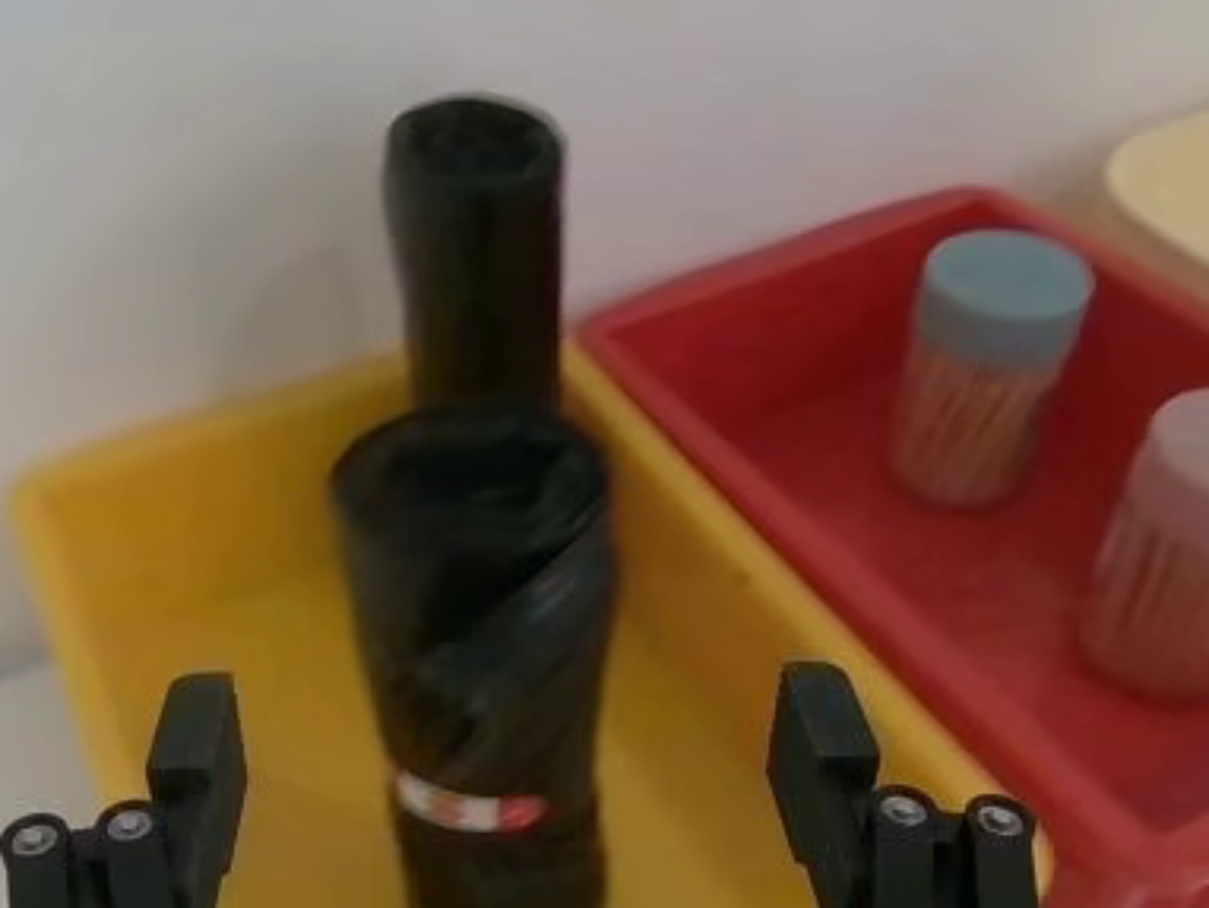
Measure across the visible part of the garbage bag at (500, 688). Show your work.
Physical size ≈ 4.1 cm
Edges: (375, 701), (602, 678)
Apparent size = √((602 - 375)² + (701 - 678)²) = 228 px
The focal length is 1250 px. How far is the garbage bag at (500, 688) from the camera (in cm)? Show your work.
Distance from the camera = focal length · physical size / apparent size = 1250 · 4.1 / 228 = 22.5 cm
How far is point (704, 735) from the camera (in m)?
0.375
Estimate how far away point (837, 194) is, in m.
0.440
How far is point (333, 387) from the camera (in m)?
0.394
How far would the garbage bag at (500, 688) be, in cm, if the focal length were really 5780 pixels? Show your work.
Distance from the camera = focal length · physical size / apparent size = 5780 · 4.1 / 228 = 103.9 cm
